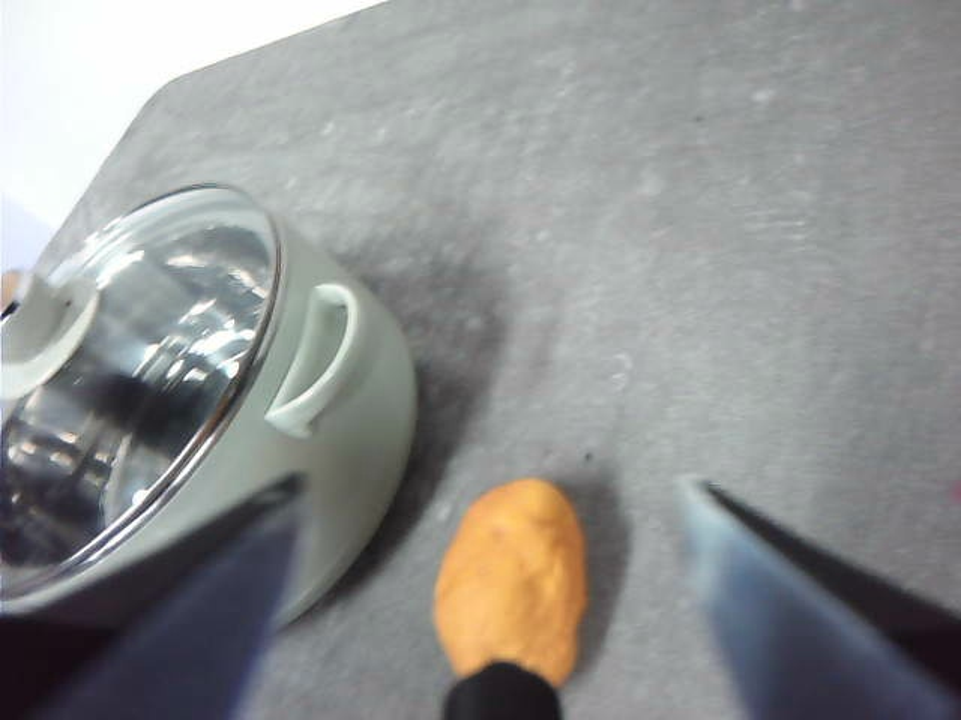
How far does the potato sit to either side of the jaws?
right 1 centimetre
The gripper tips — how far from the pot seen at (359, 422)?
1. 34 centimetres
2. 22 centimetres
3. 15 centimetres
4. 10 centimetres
2
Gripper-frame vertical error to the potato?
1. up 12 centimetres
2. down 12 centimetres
2
